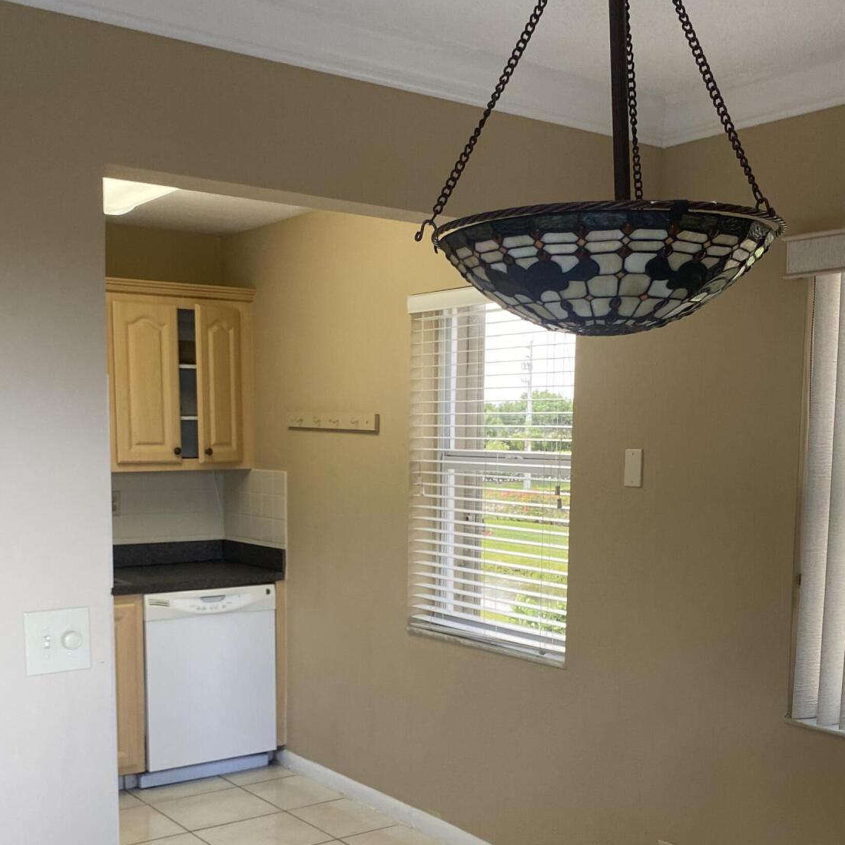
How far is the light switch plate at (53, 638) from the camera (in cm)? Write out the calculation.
Endpoints: (24, 641), (91, 641)
Actual size ≈ 14.2 cm
Size in pixels = 91 − 24 = 67 px
Focal length ≈ 1160 px
Depth = focal length × actual size ÷ size in pixels = 1160 × 14.2 ÷ 67 = 245.9 cm
